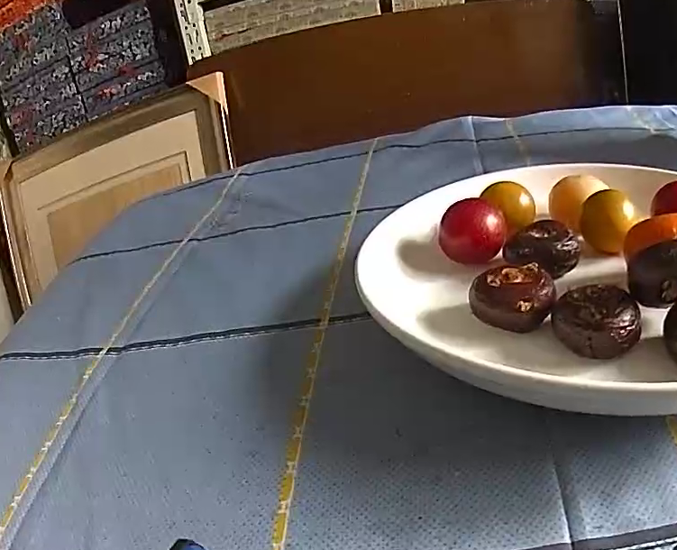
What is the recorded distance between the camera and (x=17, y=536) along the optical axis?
0.216m

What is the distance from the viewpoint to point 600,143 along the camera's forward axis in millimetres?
514

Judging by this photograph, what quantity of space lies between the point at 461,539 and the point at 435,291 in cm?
15.0

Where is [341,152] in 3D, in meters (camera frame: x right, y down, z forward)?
(0.000, -0.141, 0.631)

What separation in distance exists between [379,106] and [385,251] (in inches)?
37.17

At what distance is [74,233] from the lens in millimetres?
1257

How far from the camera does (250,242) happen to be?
1.478ft

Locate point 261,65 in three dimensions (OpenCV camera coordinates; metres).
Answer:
(-0.183, -0.473, 1.181)

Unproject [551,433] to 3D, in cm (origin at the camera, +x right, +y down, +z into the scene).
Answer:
(8.4, 6.1, 20.1)

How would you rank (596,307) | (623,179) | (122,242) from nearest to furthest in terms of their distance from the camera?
(596,307) → (623,179) → (122,242)

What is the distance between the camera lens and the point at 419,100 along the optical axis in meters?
1.170

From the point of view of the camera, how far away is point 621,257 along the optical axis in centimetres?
29.4

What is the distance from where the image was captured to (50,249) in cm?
127.0

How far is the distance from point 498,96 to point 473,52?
0.369 feet

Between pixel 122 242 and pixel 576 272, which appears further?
pixel 122 242

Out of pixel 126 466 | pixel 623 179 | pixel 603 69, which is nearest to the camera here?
pixel 126 466

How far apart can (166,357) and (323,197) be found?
237 mm

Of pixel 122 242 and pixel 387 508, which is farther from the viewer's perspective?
pixel 122 242

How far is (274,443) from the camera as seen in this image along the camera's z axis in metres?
0.235

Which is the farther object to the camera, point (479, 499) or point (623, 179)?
point (623, 179)

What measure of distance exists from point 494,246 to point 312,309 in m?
0.111

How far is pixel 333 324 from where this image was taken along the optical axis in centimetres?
31.0

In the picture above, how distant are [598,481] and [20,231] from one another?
143.7 centimetres
